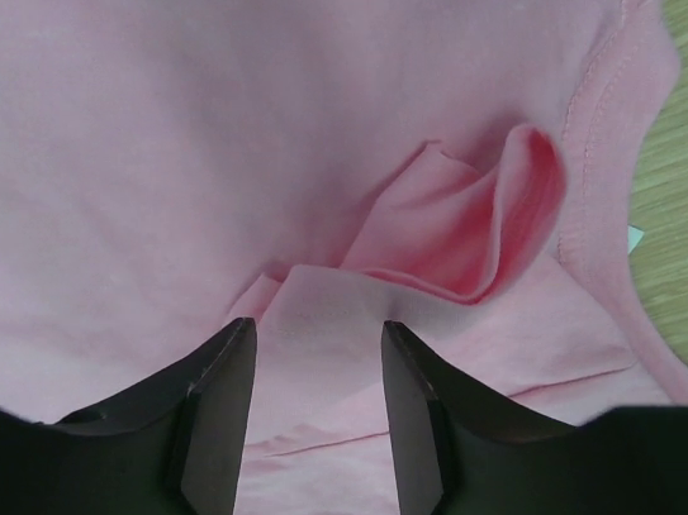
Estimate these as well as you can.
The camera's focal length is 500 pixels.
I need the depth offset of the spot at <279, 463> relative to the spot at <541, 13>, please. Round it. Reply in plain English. The spot at <279, 463> is farther by 9 centimetres.
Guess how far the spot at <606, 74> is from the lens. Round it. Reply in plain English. The depth is 15 centimetres.
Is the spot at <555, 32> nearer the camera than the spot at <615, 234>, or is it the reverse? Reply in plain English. It's the spot at <555, 32>.
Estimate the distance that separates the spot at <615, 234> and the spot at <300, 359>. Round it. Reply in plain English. Roughly 12 centimetres.
